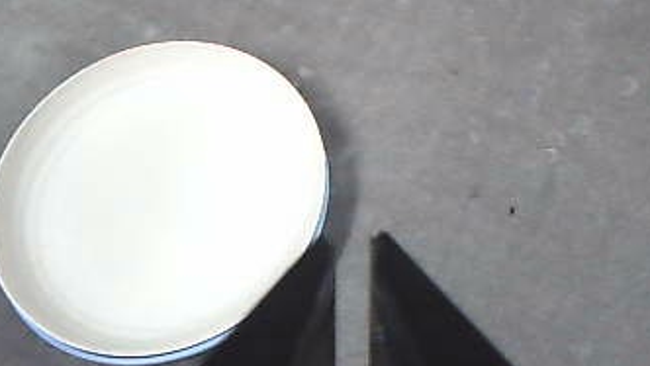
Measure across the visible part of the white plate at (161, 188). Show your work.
Actual size ~ 20.7 cm
Opposite edges: (27, 323), (278, 72)
Size in the image = sqrt((278 - 27)**2 + (323 - 72)**2) = 355 px
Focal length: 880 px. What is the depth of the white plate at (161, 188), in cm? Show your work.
Distance = focal length * actual size / size in the image = 880 * 20.7 / 355 = 51.3 cm
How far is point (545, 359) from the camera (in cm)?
46.6
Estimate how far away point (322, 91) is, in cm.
58.7
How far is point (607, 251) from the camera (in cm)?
49.7
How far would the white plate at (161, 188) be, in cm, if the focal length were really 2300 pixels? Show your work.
Distance = focal length * actual size / size in the image = 2300 * 20.7 / 355 = 134.1 cm
